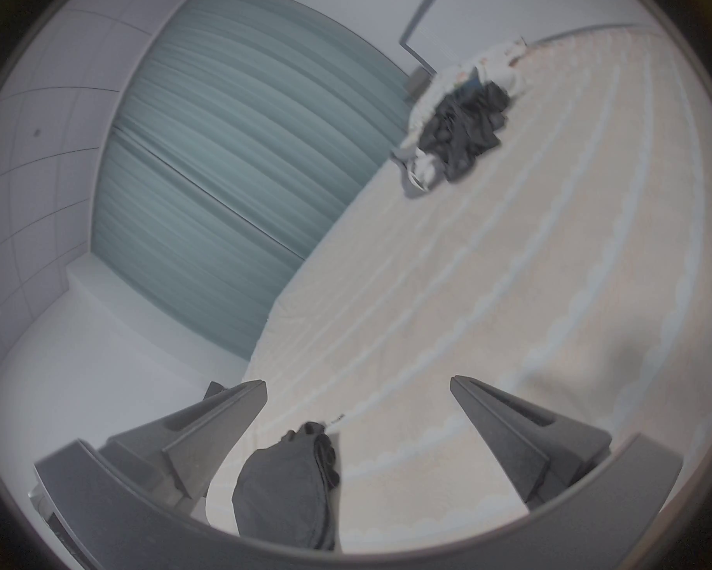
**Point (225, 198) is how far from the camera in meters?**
1.47 m

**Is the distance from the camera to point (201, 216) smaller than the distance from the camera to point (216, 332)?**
Yes

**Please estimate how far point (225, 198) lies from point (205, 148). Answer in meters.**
0.52 m

